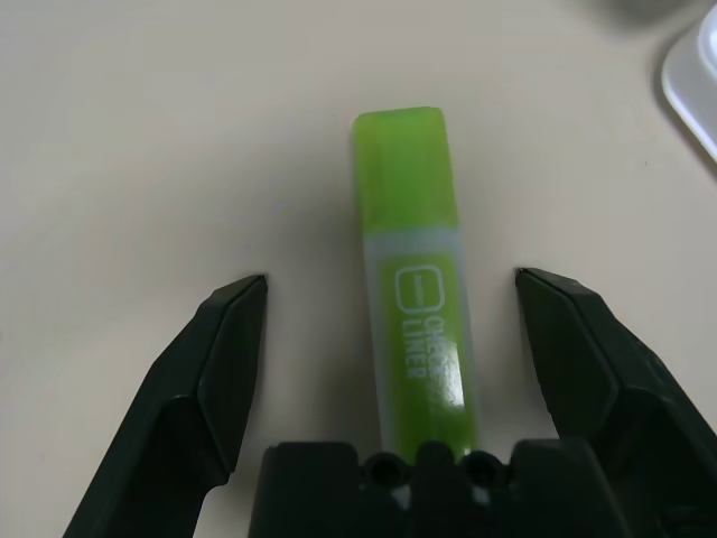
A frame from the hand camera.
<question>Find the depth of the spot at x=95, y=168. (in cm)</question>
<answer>13.3 cm.</answer>
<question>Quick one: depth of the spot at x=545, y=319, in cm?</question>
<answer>10.4 cm.</answer>
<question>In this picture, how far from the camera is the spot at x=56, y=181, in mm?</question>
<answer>133 mm.</answer>
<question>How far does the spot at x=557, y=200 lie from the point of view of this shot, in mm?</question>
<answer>123 mm.</answer>
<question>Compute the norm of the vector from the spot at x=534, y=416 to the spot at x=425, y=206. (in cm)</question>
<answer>6.1 cm.</answer>
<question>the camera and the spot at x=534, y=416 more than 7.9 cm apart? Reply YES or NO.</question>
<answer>YES.</answer>
